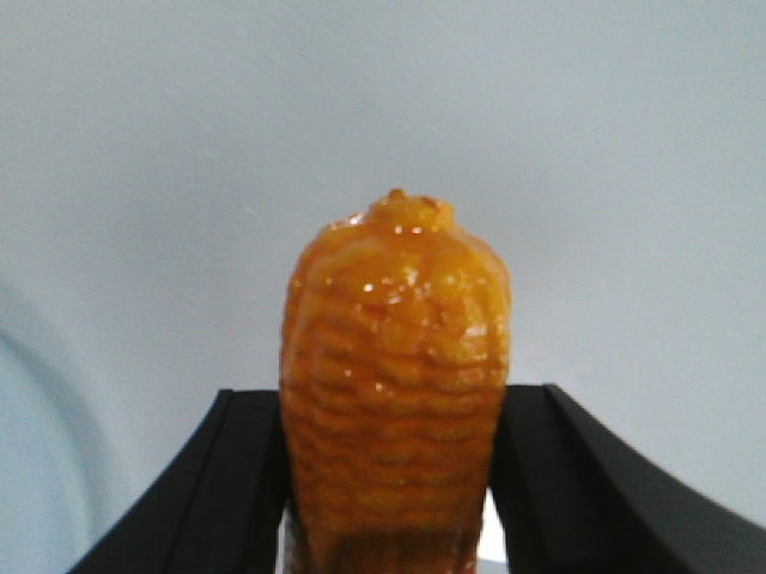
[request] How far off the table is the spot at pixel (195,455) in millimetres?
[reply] 107 mm
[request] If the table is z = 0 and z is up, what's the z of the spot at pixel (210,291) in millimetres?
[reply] 0 mm
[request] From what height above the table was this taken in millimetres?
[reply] 195 mm
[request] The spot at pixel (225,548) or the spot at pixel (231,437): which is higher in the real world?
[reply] the spot at pixel (225,548)
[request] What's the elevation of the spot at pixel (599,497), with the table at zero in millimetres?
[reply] 113 mm
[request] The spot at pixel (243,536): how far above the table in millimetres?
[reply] 122 mm
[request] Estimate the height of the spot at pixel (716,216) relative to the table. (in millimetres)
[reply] 0 mm
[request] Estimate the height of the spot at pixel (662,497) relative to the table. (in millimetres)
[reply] 119 mm
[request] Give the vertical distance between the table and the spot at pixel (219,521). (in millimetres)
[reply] 119 mm
